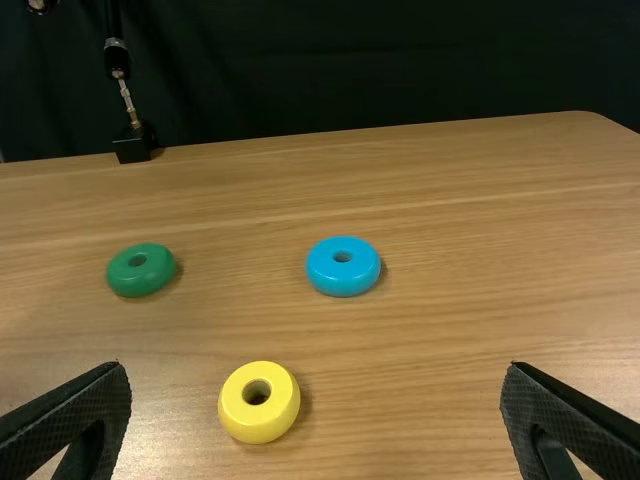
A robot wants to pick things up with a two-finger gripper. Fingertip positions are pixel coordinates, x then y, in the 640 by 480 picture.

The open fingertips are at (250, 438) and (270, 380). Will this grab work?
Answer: No

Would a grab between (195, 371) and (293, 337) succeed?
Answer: No

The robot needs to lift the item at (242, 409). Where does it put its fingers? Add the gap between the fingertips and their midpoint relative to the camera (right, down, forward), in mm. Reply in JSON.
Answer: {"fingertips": [[204, 430], [315, 389]], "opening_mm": 71, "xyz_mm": [-32, 103, 237]}

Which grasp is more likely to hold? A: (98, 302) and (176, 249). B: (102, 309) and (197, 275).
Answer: A

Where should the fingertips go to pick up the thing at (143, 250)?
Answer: [[97, 293], [186, 257]]

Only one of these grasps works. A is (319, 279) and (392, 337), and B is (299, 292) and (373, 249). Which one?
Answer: B

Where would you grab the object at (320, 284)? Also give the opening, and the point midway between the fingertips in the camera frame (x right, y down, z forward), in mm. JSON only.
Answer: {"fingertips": [[294, 273], [392, 271]], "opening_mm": 83, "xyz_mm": [26, 26, 333]}

